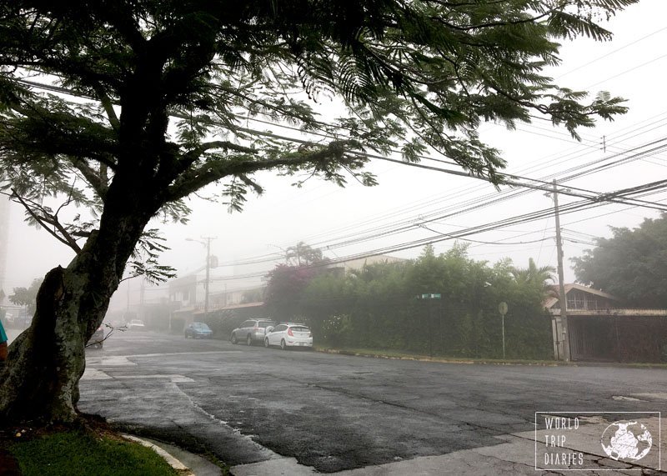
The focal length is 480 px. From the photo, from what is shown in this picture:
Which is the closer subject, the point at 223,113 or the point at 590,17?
the point at 590,17

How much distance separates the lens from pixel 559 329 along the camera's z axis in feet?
77.5

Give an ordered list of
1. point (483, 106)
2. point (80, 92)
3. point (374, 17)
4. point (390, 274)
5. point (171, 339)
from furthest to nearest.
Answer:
1. point (171, 339)
2. point (390, 274)
3. point (80, 92)
4. point (483, 106)
5. point (374, 17)

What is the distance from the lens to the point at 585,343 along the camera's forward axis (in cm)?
2552

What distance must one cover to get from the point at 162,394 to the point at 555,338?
64.8 ft

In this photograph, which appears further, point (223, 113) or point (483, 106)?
point (223, 113)

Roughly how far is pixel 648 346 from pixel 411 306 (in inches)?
456

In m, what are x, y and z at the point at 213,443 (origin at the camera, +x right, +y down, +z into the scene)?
(-1.54, 2.64, 6.09)

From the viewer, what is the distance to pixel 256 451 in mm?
5766

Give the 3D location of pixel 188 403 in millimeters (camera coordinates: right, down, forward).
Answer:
(-2716, 3115, 8930)

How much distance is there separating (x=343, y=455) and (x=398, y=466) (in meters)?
0.73

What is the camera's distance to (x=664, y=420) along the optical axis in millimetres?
7566

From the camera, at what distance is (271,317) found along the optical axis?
37.2m

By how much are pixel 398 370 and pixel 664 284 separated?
2286 centimetres

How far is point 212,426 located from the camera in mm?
7090

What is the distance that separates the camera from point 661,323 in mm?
23109

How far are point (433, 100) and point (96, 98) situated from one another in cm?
451

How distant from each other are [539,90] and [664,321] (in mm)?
24415

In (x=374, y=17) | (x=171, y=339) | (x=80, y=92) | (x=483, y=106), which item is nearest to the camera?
(x=374, y=17)

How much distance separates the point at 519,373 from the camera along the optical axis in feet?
50.0

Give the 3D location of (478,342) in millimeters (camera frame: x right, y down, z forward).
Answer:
(6991, 5037, 22984)

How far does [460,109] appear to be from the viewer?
14.3ft

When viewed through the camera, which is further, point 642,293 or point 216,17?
point 642,293
